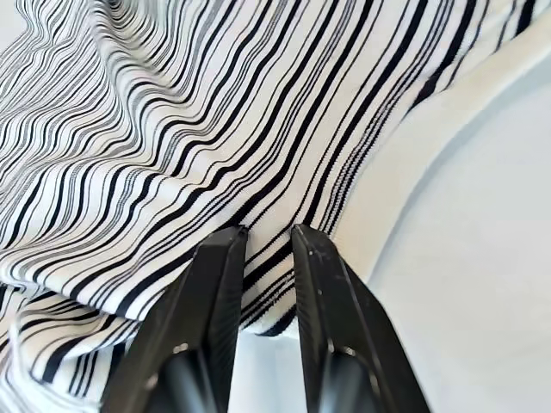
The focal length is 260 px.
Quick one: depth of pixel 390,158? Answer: Roughly 98 millimetres
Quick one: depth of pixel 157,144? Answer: Roughly 136 millimetres
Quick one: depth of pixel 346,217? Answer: Roughly 100 millimetres
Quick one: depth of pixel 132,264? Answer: Roughly 104 millimetres
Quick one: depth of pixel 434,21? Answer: Roughly 105 millimetres
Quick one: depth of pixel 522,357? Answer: Roughly 87 millimetres
